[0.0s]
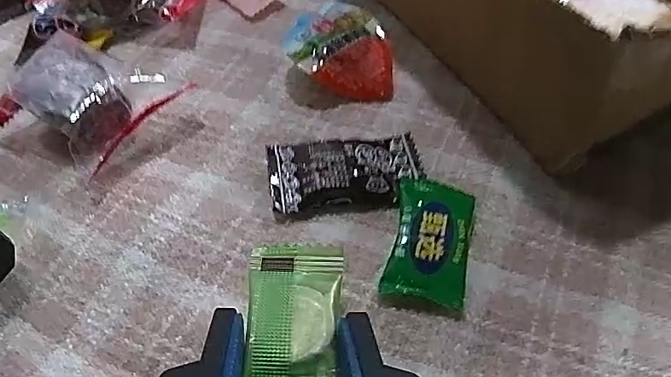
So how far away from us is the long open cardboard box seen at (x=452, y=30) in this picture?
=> approx. 18.5 cm
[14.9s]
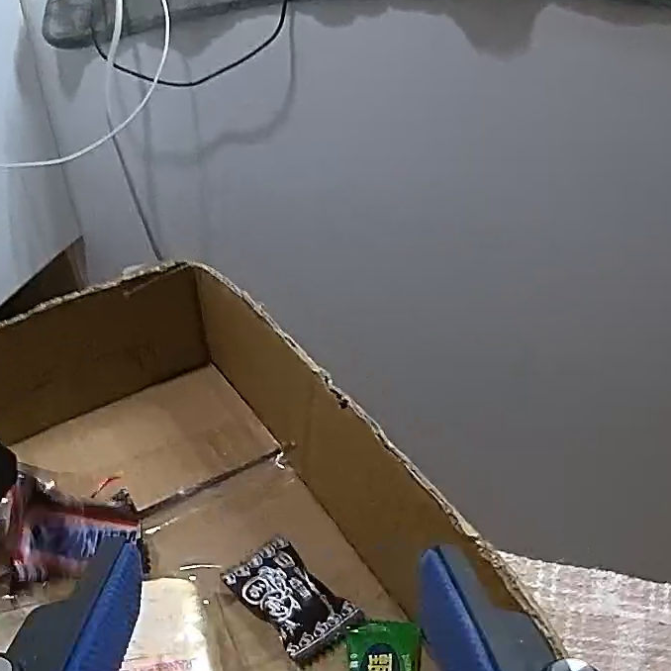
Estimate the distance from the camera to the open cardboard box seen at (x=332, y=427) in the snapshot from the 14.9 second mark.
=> approx. 21.3 cm
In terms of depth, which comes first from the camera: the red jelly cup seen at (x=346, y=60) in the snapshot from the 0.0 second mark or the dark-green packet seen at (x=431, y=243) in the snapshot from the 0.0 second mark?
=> the dark-green packet
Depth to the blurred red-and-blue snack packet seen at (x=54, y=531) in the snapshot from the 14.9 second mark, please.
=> approx. 19.5 cm
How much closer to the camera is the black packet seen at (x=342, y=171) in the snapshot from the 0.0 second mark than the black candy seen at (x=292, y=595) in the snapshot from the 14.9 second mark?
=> 3.7 cm
